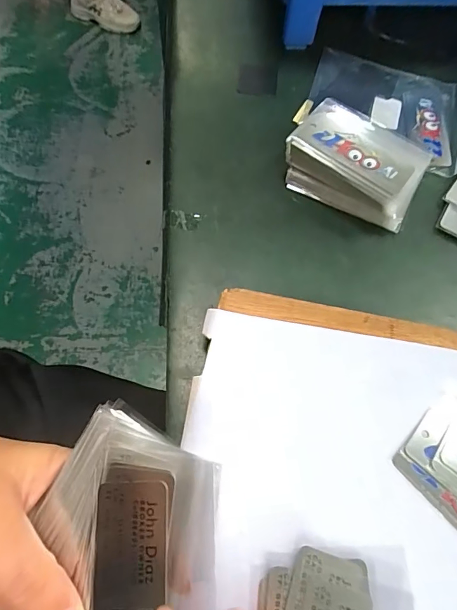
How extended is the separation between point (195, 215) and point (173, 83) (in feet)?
0.364

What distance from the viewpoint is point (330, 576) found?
168 millimetres

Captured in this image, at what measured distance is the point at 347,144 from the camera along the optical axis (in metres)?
0.243

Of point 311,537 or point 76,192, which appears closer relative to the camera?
point 311,537

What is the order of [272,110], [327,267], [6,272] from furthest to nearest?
[6,272], [272,110], [327,267]

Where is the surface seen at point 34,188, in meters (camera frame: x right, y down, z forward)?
(-0.540, -0.324, 1.138)

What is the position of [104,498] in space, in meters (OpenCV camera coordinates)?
(-0.048, 0.074, 0.157)

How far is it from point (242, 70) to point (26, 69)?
1.389m

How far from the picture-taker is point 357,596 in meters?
0.166

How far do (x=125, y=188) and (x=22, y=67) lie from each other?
0.645 metres

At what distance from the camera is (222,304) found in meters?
0.216

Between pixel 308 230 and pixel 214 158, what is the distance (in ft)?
0.269

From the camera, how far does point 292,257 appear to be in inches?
9.58

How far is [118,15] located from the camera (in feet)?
4.545

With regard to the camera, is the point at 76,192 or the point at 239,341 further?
the point at 76,192

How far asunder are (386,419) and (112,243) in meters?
0.985

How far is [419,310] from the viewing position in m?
0.239

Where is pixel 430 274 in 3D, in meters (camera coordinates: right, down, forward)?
(0.122, -0.019, 0.248)

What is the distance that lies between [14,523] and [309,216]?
216 millimetres

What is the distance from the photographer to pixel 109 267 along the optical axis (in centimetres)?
105.3

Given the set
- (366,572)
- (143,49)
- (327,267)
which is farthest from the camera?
(143,49)

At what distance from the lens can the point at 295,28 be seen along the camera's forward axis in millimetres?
305

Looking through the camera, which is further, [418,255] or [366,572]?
[418,255]
